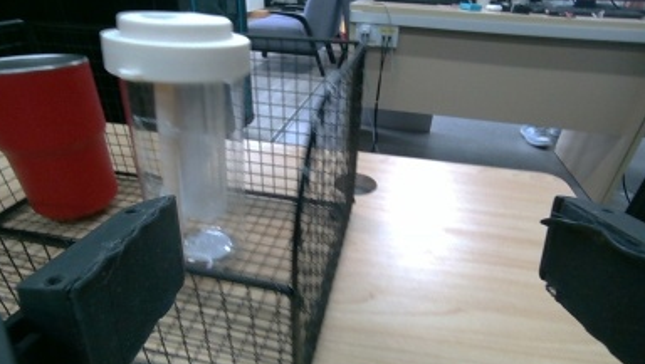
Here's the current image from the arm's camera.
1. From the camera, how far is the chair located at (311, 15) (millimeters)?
It's 3233 millimeters away.
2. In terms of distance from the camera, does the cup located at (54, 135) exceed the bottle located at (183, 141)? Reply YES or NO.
YES.
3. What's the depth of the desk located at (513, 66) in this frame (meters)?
I'd say 1.41 meters.
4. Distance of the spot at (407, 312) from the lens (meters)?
Roughly 0.27 meters from the viewpoint.
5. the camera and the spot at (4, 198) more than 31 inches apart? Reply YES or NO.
NO.
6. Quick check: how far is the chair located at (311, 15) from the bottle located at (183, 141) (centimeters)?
That's roughly 334 centimeters.
